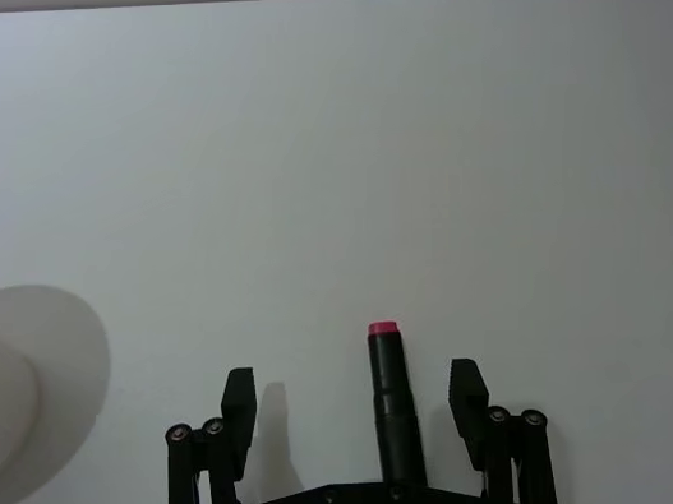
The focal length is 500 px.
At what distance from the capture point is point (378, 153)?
274mm

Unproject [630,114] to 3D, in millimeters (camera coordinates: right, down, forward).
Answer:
(168, -79, 281)

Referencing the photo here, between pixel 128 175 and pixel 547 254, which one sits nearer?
pixel 547 254

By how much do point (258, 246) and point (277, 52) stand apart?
13.1 centimetres

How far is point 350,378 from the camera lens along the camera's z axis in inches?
8.88

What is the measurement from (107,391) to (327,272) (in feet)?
0.37

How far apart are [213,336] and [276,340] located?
29 millimetres

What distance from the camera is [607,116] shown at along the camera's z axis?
0.28 meters

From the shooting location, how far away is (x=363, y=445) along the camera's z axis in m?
0.21

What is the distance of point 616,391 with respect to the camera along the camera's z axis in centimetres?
22.2

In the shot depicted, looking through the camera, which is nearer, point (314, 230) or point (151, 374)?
point (151, 374)

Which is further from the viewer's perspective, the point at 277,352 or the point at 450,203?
the point at 450,203

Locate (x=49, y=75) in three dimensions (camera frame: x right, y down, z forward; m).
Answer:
(-0.176, -0.108, 0.303)

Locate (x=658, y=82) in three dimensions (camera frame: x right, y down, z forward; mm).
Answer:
(190, -101, 290)

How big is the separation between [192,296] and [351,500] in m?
0.15

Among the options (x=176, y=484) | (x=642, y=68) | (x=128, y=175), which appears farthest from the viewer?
(x=642, y=68)

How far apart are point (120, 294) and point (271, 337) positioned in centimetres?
7.7

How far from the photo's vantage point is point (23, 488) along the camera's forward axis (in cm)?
20.9

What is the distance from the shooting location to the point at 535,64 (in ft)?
0.97

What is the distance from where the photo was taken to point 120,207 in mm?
263

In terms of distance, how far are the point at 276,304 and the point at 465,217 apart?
10.5 centimetres

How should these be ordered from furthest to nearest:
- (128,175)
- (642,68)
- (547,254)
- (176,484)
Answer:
(642,68) → (128,175) → (547,254) → (176,484)

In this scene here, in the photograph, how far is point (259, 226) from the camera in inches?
10.09
